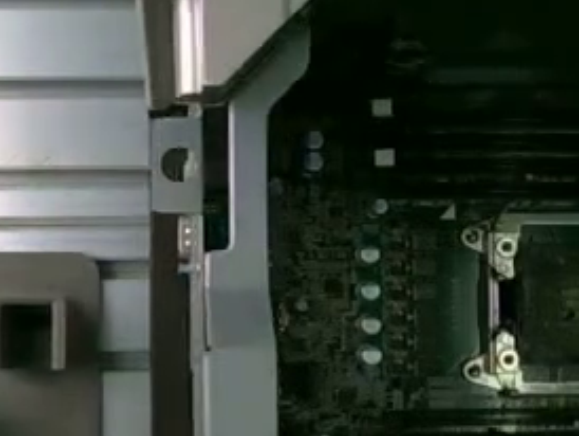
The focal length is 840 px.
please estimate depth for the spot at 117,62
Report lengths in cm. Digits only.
37.3

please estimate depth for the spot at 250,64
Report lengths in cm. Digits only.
21.3

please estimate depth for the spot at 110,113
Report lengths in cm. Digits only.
37.0

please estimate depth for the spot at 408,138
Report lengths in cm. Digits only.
36.3

